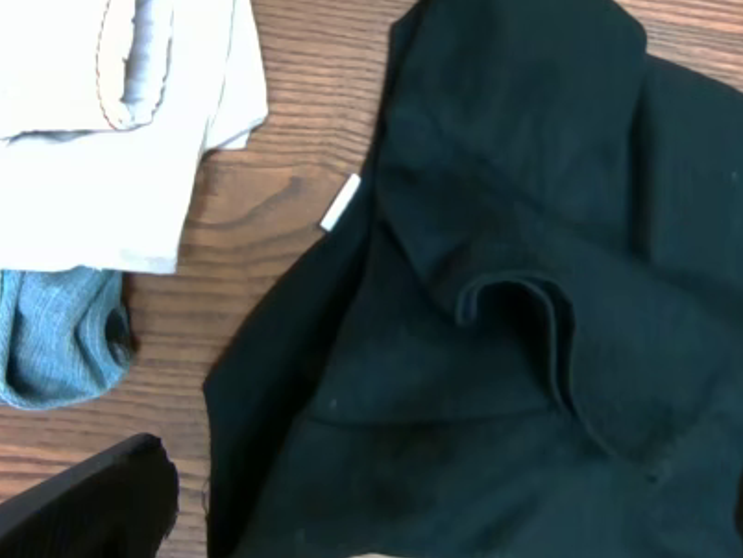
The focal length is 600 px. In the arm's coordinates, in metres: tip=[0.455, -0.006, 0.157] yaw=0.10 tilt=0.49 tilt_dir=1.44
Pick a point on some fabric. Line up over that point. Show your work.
Fabric: pixel (0, 337)
Going straight down, the gripper lands at: (409, 346)
Gap right in the picture ≈ -0.141 m
Gap up in the picture ≈ 0.006 m
Picture right, in the arm's axes = (cos(yaw), sin(yaw)) = (cos(0.10), sin(0.10)) = (0.995, 0.100)
Picture up, in the arm's axes = (-sin(yaw), cos(yaw)) = (-0.100, 0.995)
Move = gap right × picture right + gap up × picture up = -0.141 × (0.995, 0.100) + 0.006 × (-0.100, 0.995) = (-0.141, -0.008) m
New position = tip + move = (0.455, -0.006) + (-0.141, -0.008) = (0.314, -0.014) m
Distance to move = √((-0.141)² + (-0.008)²) = 0.141 m
Lined up already (within 0.02 m)? 0.141 ≥ 0.02, so no
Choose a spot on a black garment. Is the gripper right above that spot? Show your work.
Black garment: pixel (625, 291)
Going straight down, the gripper lands at: (409, 346)
Gap right in the picture ≈ 0.093 m
Gap up in the picture ≈ 0.023 m
Picture right, in the arm's axes = (cos(yaw), sin(yaw)) = (cos(0.10), sin(0.10)) = (0.995, 0.100)
Picture up, in the arm's axes = (-sin(yaw), cos(yaw)) = (-0.100, 0.995)
Move = gap right × picture right + gap up × picture up = 0.093 × (0.995, 0.100) + 0.023 × (-0.100, 0.995) = (0.090, 0.032) m
New position = tip + move = (0.455, -0.006) + (0.090, 0.032) = (0.545, 0.026) m
Distance to move = √(0.090² + 0.032²) = 0.096 m
Lined up (within 0.02 m)? 0.096 ≥ 0.02, so no
